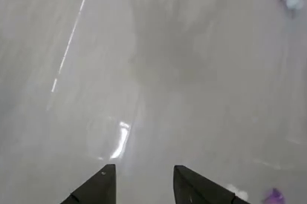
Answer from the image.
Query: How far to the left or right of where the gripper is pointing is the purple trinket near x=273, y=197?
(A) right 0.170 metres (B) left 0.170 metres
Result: (A) right 0.170 metres
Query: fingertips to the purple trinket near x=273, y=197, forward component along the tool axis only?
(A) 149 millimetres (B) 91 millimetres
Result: (A) 149 millimetres
